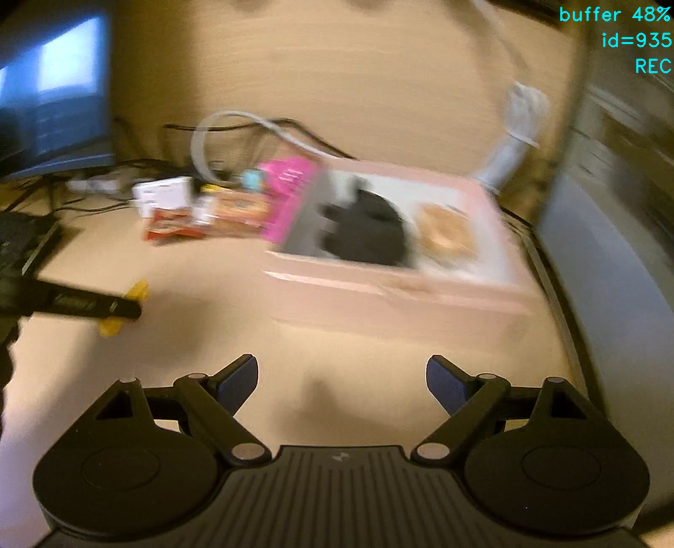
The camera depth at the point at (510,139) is 318 millimeters.
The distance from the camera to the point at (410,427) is 203 millimeters.
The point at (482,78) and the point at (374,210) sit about 247 millimeters from each other.
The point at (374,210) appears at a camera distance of 273 millimeters.
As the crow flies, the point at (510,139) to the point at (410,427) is 343 millimeters.
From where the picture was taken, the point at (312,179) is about 320 millimeters away.
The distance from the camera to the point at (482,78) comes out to 304 millimeters.
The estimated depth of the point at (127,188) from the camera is 444 millimeters.
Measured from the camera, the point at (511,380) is 232 millimeters away.
